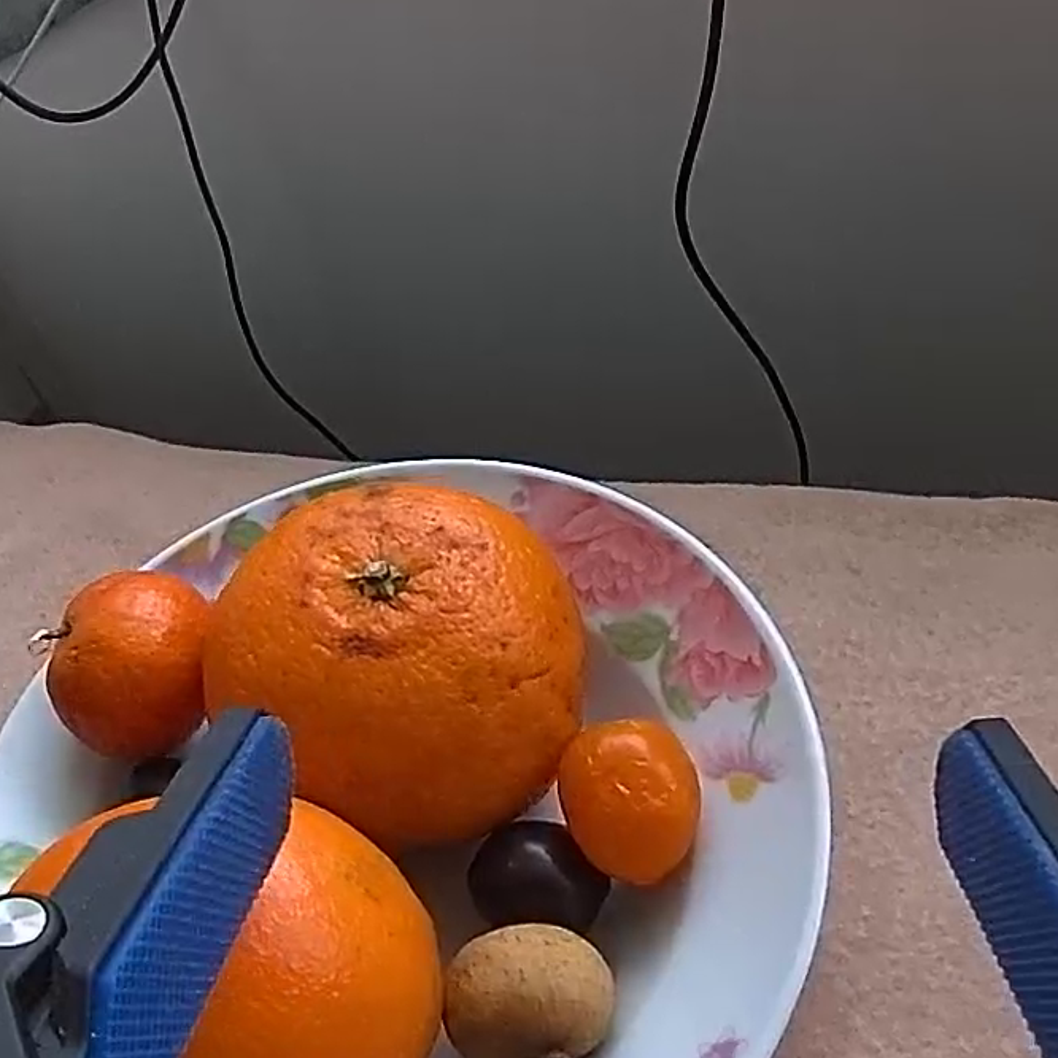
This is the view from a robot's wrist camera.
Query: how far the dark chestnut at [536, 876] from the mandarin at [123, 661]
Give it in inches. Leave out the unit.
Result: 3.5
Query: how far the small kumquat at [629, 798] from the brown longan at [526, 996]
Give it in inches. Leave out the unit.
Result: 1.5
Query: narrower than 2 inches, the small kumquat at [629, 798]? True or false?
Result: True.
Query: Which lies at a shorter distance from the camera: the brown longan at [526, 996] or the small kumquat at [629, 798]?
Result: brown longan
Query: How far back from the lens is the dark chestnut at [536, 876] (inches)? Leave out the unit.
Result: 6.1
